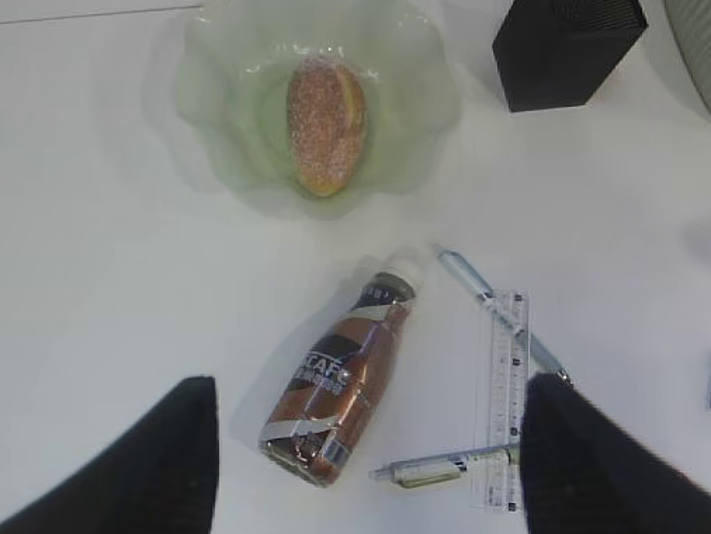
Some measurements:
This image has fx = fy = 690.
Input: Need depth of pixel (470, 311) from the camera. Answer in centimeters. Leave out the unit.
Output: 53.4
Input: Distance of pixel (499, 163) from the lens, in centimeters? Leave out the unit.
Output: 58.1
Input: Estimate how far from the lens pixel (18, 20) is. Answer in centimeters. Leave out the unit.
Output: 57.0
Input: Which sits closer to the camera, pixel (218, 246) or pixel (533, 465), in this frame?
Output: pixel (533, 465)
Input: I want the one farther from the camera, pixel (644, 146) or pixel (155, 384).
Output: pixel (644, 146)
